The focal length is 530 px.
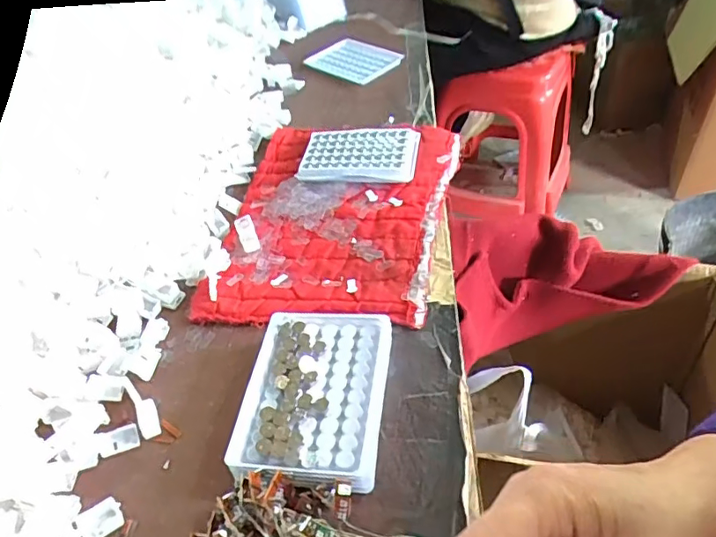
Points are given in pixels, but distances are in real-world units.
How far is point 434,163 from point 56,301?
0.411m

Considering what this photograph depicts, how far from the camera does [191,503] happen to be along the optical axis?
14.44 inches

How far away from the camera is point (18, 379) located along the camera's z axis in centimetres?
43.1

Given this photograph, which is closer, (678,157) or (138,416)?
(138,416)

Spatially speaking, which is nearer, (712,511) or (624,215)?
(712,511)

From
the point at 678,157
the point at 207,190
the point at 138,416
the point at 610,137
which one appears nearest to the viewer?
the point at 138,416

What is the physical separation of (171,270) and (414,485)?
0.307 metres

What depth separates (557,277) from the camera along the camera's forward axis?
74.4 cm

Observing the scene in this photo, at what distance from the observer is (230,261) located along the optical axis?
20.72 inches

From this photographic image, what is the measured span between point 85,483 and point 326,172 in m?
0.377

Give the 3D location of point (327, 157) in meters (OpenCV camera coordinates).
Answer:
(-0.036, -0.130, 0.622)

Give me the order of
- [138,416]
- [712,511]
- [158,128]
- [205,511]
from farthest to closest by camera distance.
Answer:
1. [158,128]
2. [138,416]
3. [205,511]
4. [712,511]

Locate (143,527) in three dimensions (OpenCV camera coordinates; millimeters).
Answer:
(-145, 176, 363)

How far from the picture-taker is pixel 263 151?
66.4cm

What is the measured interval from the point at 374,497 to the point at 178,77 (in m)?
0.662

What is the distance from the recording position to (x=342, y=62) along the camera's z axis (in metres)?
0.860

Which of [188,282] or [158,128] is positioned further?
[158,128]

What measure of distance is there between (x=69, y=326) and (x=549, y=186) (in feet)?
4.402

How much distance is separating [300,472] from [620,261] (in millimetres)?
581

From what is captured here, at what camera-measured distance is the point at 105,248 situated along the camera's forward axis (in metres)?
0.515

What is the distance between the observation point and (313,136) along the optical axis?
0.667 meters

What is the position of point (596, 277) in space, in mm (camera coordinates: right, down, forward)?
(331, 13, 741)

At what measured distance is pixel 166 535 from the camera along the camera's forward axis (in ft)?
1.169
